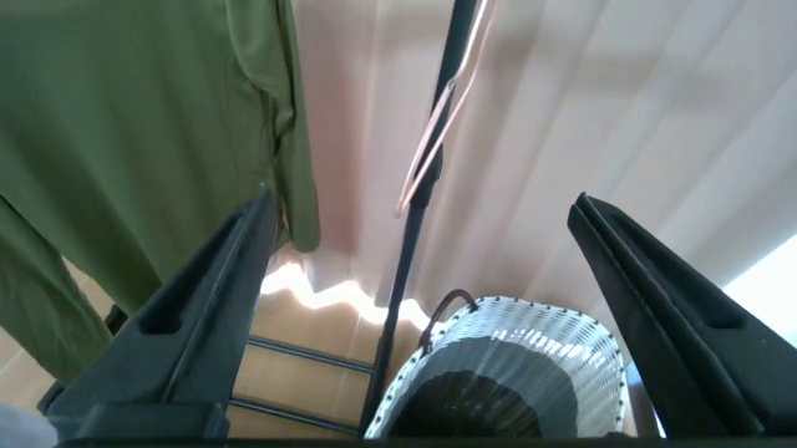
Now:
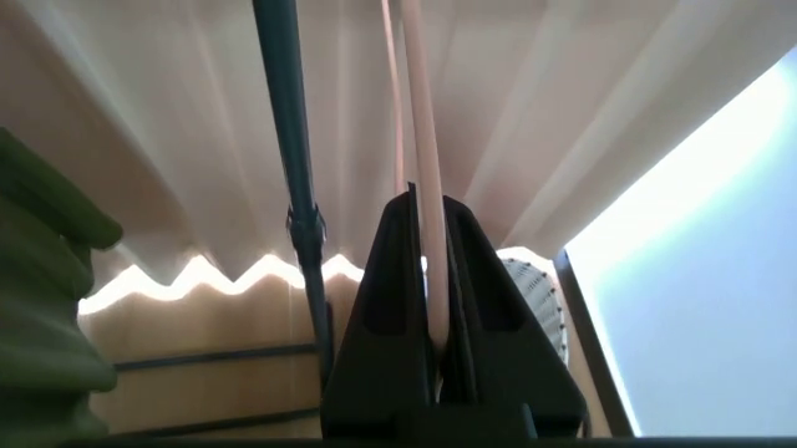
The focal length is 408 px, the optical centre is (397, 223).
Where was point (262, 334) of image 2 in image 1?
[323, 347]
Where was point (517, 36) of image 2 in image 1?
[611, 105]
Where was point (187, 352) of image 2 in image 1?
[256, 341]
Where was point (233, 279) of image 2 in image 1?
[316, 290]
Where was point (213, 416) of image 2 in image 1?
[258, 405]
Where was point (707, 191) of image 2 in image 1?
out of view
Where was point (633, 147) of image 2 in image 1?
[721, 245]
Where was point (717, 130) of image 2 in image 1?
out of view
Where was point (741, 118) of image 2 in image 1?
out of view
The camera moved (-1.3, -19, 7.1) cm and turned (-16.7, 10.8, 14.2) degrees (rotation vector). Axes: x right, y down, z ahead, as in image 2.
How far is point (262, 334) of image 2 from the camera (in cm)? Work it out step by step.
Same point in image 1: (323, 347)
Lens distortion: small
With the camera's turn undone = (323, 347) rotated by (16.7, -10.8, -14.2) degrees = (265, 252)
Disparity in y = 252 - 334 = -82 px
Pixels from centre = 252 - 223 = 29 px
Depth = (focal length × move down - pixels from centre × move ahead) / disparity = (408 × (-19) - 29 × 7.1) / (-82) = (-7752 - 205.9) / (-82) = -7957.9 / (-82) = 97.0 cm
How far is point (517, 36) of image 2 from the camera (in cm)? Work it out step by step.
Same point in image 1: (611, 105)
Lens distortion: small
With the camera's turn undone = (611, 105) rotated by (16.7, -10.8, -14.2) degrees = (493, -70)
Disparity in y = -70 - 36 = -106 px
Pixels from centre = -70 - 223 = -293 px
Depth = (focal length × move down - pixels from centre × move ahead) / disparity = (408 × (-19) - (-293) × 7.1) / (-106) = (-7752 - (-2080.3)) / (-106) = -5671.7 / (-106) = 53.5 cm
